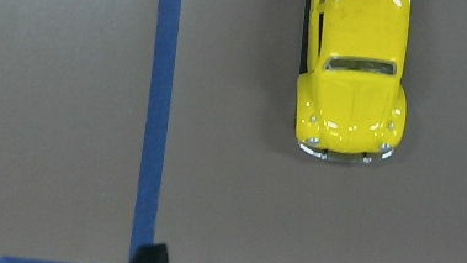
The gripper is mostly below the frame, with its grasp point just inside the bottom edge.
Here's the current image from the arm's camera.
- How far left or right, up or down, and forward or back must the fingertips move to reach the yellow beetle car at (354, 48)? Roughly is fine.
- 0 inches right, 2 inches up, 3 inches forward
